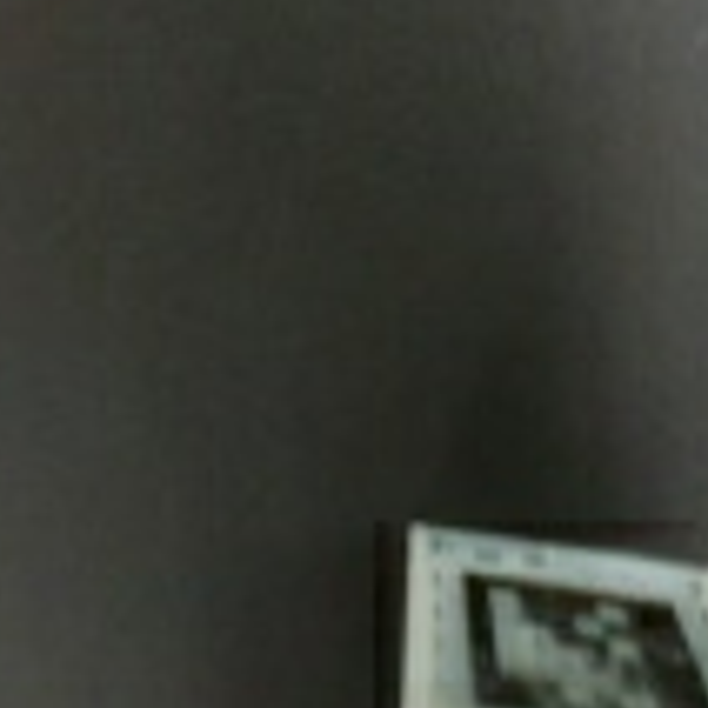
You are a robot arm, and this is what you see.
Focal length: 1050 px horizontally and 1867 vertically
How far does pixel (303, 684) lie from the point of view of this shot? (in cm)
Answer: 11.0 cm.
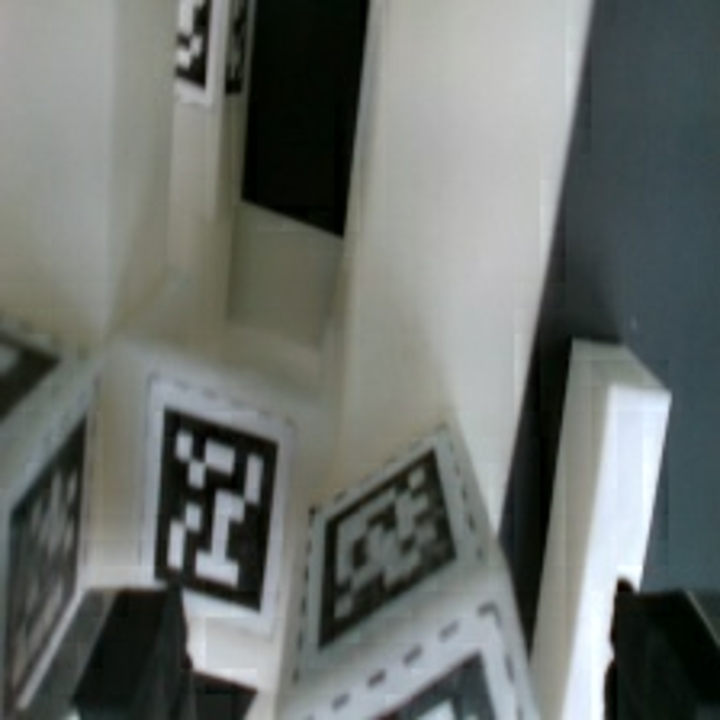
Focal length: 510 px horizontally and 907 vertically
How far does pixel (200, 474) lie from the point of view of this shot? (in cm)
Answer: 9.3 cm.
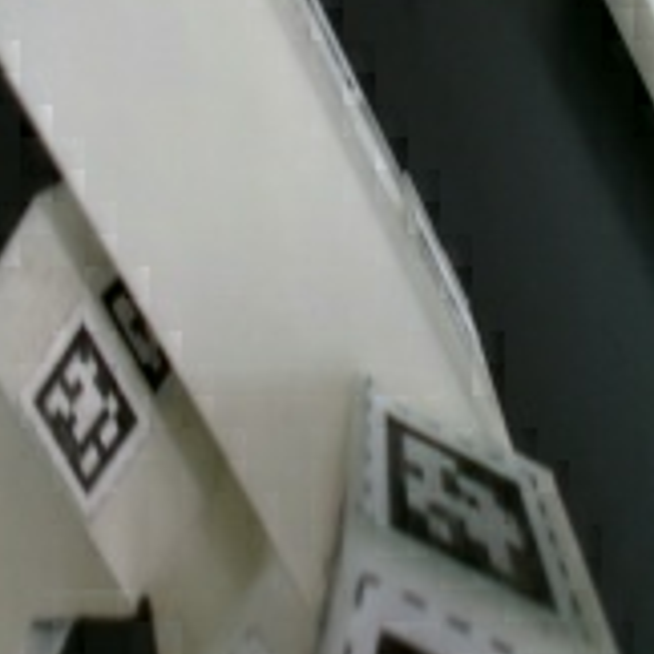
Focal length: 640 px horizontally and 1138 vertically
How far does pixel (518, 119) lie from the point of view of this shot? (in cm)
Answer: 18.3 cm.
